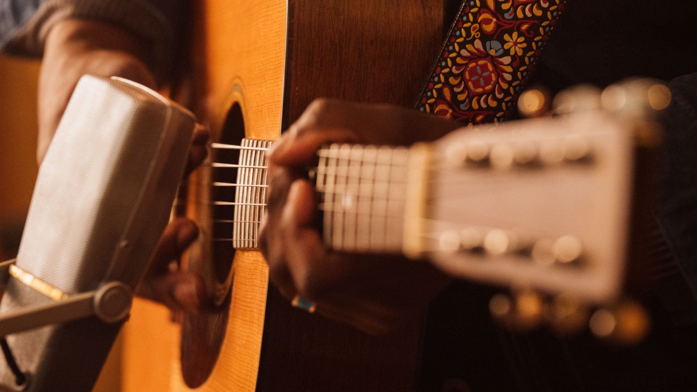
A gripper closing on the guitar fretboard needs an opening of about 4.5 cm.
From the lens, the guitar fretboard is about 26.3 cm away.
